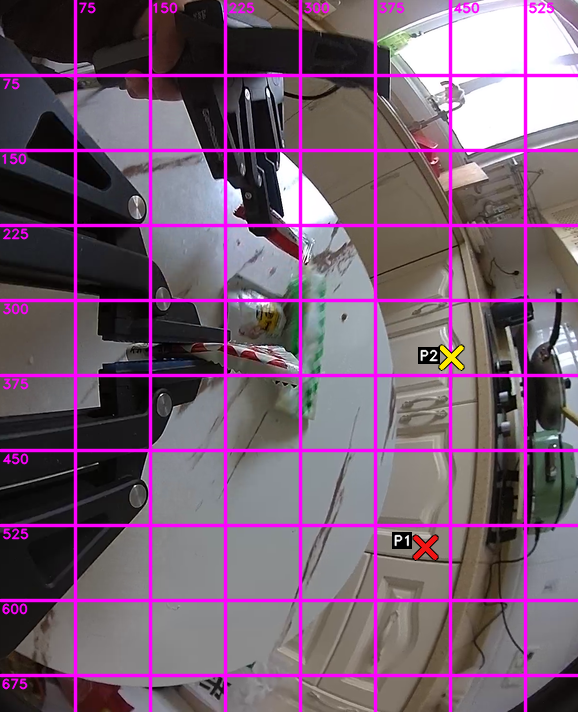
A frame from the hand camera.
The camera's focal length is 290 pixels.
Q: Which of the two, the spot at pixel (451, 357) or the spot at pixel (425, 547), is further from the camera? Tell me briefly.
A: That would be the spot at pixel (451, 357).
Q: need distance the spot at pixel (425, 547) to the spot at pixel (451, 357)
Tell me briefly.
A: Looks like 55.5 centimeters.
